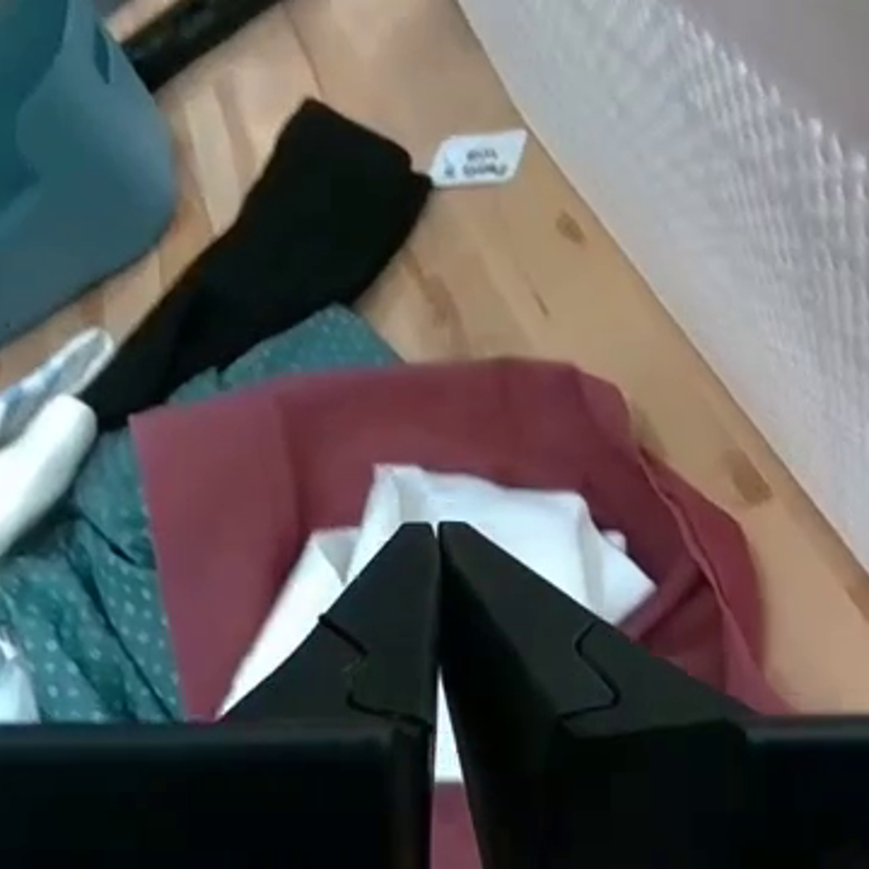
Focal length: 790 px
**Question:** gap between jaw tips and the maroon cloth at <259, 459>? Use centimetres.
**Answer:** The straight-line distance between the gripper tips and the maroon cloth at <259, 459> is 15.7 cm.

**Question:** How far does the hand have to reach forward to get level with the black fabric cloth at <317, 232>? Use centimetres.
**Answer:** The approach-axis offset between the TCP and the black fabric cloth at <317, 232> is 31.5 cm.

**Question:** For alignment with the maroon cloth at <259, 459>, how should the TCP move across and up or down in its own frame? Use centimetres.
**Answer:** The sideways and vertical offset from the gripper's axis to the maroon cloth at <259, 459> is 4.9 cm to the left and 4.3 cm down.

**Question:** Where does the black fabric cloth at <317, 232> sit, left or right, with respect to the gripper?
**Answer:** In this image, the black fabric cloth at <317, 232> sits on the gripper's left.

